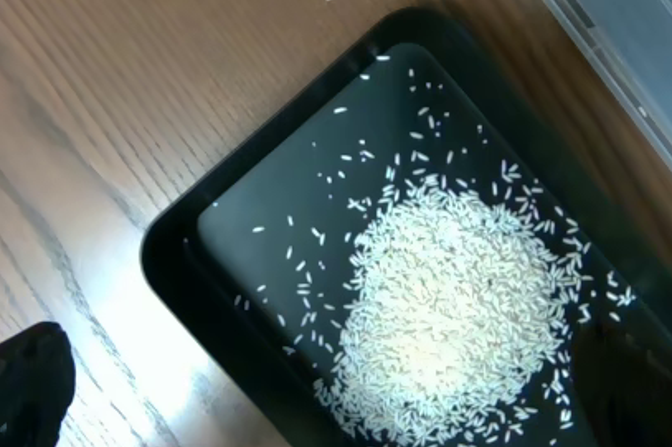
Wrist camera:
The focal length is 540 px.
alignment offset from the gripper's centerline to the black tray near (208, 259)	left: 2.3 inches; down: 4.1 inches
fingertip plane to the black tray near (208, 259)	6.5 inches
